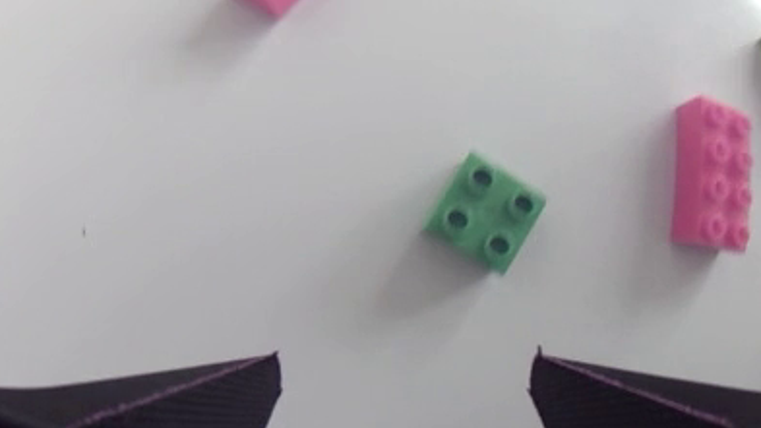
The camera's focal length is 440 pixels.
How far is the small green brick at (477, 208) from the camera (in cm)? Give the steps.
Actual span: about 3.1 cm
Edges: (446, 189), (526, 237)
Span in pixels = sqrt((526 - 446)^2 + (237 - 189)^2) = 93 px
Depth = focal length * actual span / span in pixels = 440 * 3.1 / 93 = 14.7 cm
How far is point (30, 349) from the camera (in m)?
0.162
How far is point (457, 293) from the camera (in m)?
0.162
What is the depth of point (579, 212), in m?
0.162
